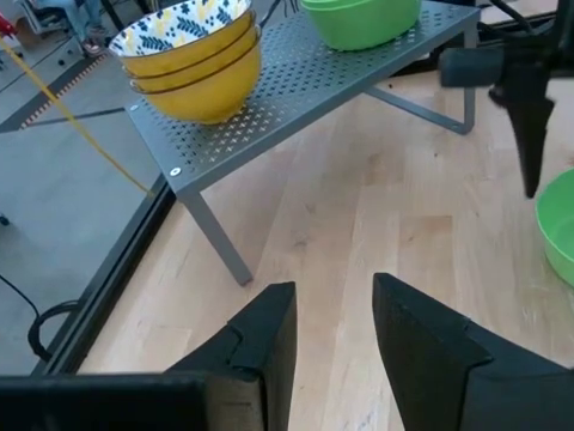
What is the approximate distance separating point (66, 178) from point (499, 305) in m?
2.660

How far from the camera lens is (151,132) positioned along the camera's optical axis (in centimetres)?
37.5

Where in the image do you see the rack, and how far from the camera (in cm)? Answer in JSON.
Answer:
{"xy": [303, 101], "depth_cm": 32.8}

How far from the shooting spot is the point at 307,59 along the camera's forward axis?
1.244ft

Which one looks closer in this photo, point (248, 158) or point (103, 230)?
point (248, 158)

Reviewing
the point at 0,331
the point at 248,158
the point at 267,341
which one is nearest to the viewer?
the point at 267,341

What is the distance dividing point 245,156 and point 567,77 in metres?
0.221

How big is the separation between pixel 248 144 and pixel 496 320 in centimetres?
23.3

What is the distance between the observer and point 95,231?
6.361ft

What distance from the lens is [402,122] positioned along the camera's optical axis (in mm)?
482

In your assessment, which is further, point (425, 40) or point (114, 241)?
point (114, 241)

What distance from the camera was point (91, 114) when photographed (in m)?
3.050

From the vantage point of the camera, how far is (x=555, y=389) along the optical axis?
0.129ft

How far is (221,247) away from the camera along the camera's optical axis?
345mm

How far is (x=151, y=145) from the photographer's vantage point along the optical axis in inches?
14.08

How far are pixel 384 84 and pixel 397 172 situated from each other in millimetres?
191

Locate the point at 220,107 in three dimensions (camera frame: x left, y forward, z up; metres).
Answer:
(0.054, 0.319, 0.089)

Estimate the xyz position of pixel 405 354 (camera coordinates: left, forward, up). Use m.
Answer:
(-0.025, 0.080, -0.029)
